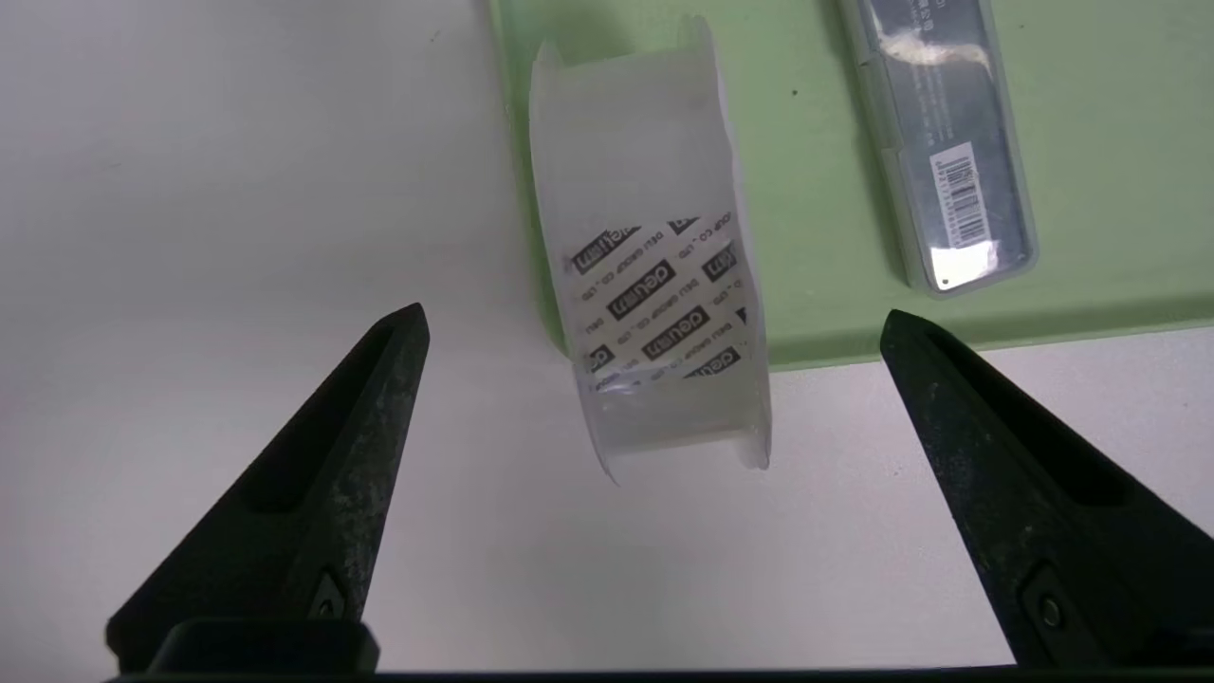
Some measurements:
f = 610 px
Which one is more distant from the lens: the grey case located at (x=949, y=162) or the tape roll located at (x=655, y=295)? The grey case.
